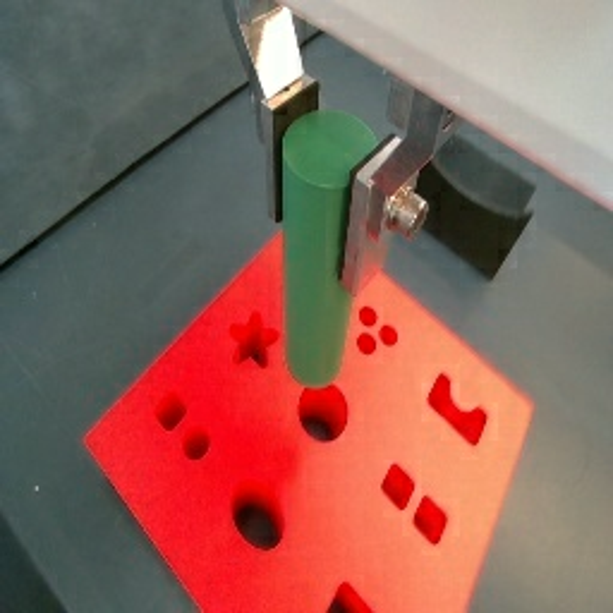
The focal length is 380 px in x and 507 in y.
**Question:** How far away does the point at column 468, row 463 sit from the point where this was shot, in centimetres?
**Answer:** It's about 25.9 centimetres away.

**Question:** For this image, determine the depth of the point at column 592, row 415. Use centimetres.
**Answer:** I'd estimate 34.6 centimetres.

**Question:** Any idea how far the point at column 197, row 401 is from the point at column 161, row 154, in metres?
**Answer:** Best guess: 0.268 metres.

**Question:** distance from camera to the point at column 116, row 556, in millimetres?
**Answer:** Estimated at 254 millimetres.

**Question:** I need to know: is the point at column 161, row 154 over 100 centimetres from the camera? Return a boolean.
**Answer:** false

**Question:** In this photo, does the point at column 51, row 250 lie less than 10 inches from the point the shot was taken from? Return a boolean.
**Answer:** false

